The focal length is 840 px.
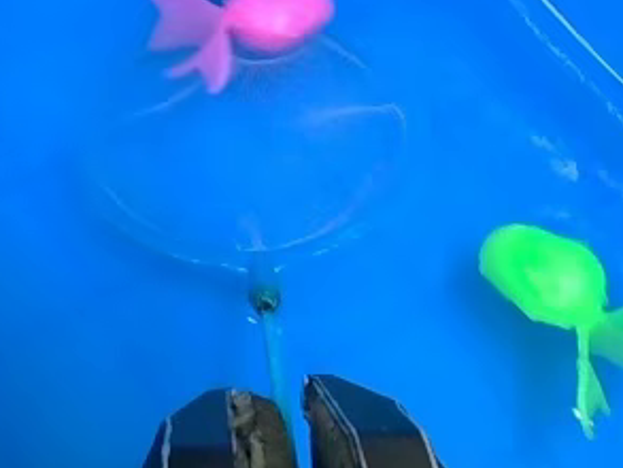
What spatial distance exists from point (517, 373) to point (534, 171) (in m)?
0.048

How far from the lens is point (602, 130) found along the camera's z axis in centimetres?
19.3

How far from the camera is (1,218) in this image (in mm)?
167

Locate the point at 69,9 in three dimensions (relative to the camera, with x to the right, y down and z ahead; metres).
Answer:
(-0.056, -0.052, 0.195)

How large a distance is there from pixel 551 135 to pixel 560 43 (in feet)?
0.084

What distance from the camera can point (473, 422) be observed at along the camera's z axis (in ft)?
0.506

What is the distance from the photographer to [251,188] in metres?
0.176

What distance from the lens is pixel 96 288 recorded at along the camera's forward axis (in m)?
0.161

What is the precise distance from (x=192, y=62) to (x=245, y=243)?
4.6 centimetres

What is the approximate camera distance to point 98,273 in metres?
0.162

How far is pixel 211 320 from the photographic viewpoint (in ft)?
0.522

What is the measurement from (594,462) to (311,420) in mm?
87

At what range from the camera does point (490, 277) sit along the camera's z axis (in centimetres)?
16.2

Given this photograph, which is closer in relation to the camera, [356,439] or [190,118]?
[356,439]

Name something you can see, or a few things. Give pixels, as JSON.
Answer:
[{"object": "net", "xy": [241, 173]}]

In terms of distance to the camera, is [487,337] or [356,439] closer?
[356,439]

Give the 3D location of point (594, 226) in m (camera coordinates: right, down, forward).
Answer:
(0.059, -0.001, 0.180)
